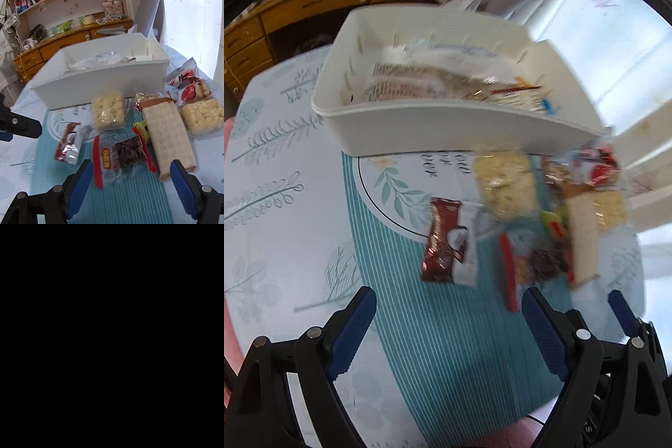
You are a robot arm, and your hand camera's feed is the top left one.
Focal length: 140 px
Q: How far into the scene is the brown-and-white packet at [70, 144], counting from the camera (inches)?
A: about 8.6 in
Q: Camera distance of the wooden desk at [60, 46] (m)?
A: about 0.921 m
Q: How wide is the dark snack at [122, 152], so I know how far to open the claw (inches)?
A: about 1.5 in
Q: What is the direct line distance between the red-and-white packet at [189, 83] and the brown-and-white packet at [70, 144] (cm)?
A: about 25.3 cm
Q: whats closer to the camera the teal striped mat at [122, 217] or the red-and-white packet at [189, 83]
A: the teal striped mat
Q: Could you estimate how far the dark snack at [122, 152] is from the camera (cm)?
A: about 19.7 cm
